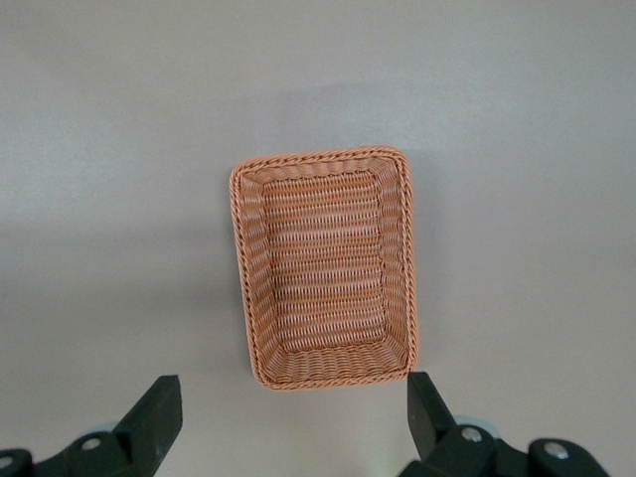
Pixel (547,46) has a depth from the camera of 54 centimetres.
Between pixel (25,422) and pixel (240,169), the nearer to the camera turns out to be pixel (240,169).
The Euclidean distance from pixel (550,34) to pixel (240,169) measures 47 centimetres.
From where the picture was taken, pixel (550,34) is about 54 centimetres away.
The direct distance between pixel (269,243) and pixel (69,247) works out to 32 centimetres.
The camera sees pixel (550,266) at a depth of 59 centimetres.
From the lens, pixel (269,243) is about 59 centimetres away.
